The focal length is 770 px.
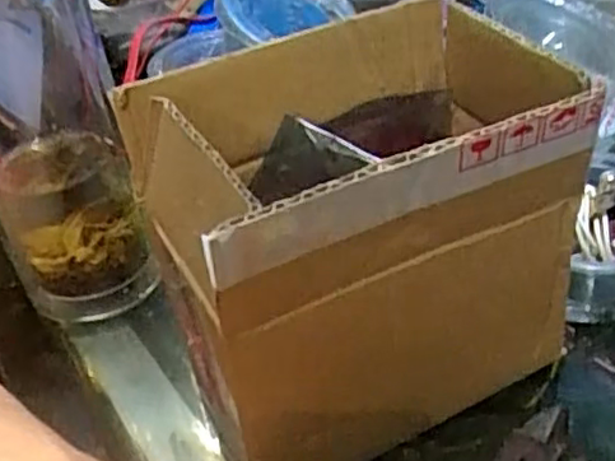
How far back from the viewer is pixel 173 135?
23.5 centimetres

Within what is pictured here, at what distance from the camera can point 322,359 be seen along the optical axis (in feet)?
0.77

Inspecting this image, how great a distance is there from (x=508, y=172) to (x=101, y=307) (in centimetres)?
21.0

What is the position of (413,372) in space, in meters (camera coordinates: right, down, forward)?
(0.036, 0.048, 0.256)

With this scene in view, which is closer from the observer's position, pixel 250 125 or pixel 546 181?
pixel 546 181

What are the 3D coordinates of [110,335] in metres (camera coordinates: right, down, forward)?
(-0.089, 0.047, 0.355)

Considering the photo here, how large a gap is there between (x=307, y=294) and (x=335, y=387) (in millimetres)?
44

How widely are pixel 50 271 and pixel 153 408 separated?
0.08m

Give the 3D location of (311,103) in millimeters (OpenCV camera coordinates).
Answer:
(2, -46, 279)

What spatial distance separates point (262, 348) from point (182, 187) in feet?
0.18

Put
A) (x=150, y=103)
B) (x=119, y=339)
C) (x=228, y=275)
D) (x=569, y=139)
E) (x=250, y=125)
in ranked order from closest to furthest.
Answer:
(x=228, y=275)
(x=569, y=139)
(x=150, y=103)
(x=250, y=125)
(x=119, y=339)

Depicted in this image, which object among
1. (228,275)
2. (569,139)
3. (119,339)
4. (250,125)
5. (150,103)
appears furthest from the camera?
(119,339)

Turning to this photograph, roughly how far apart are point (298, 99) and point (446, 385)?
0.11 meters

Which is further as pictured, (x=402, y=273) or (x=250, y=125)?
(x=250, y=125)

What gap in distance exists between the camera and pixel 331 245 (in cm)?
20.9

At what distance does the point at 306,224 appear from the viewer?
198 mm

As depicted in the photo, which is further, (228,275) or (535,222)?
(535,222)

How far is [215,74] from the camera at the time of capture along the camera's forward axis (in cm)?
26.2

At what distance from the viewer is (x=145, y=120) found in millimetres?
255

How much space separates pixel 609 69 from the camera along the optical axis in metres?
0.35

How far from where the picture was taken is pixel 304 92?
0.27 meters

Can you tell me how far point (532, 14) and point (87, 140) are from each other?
8.34 inches

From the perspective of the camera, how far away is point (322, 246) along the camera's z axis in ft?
0.68
